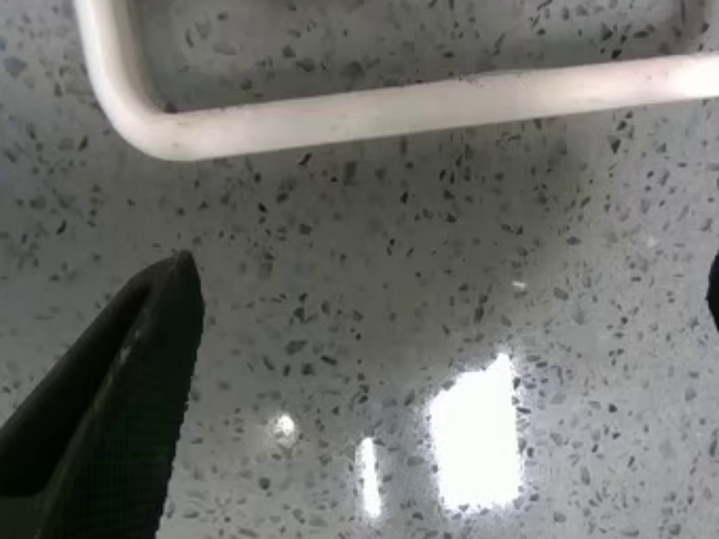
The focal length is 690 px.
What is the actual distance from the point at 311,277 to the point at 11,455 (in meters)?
0.101

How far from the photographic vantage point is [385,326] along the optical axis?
181 millimetres

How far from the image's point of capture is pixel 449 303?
0.181 meters

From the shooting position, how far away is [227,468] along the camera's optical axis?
0.183m

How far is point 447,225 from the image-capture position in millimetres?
178

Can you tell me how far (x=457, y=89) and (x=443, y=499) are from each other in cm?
11.1

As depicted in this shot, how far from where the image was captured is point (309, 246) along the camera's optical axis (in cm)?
17.8

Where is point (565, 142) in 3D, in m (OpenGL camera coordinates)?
(0.054, 0.033, -0.177)

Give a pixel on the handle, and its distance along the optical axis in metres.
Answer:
(436, 100), 0.137 metres

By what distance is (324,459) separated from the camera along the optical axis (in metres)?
0.184

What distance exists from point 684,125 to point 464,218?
6.4 cm

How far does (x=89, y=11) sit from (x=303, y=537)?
0.138 m

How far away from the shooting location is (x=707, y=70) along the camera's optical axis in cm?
13.8

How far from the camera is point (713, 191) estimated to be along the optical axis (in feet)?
0.589

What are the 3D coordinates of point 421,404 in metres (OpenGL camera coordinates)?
(0.017, -0.037, -0.183)
